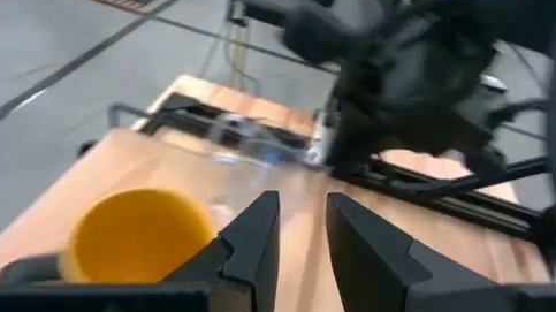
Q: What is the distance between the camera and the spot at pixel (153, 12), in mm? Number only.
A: 2776
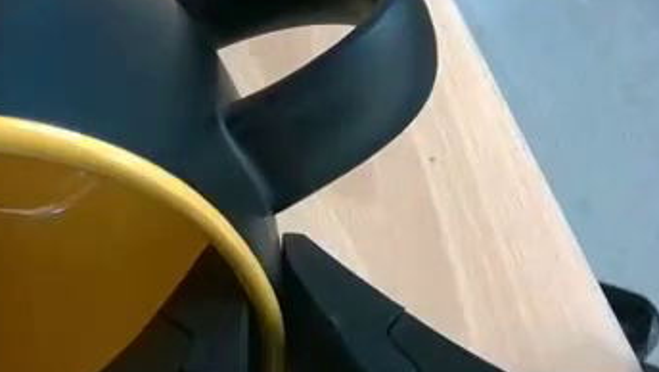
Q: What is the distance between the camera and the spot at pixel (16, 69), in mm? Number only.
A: 68
